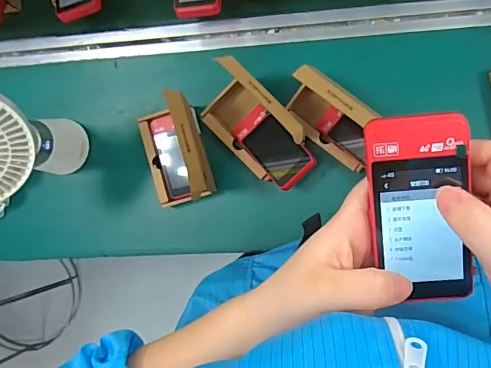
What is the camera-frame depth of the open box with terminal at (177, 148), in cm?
61.6
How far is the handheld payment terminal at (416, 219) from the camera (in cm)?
28.4
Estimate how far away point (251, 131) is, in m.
0.568
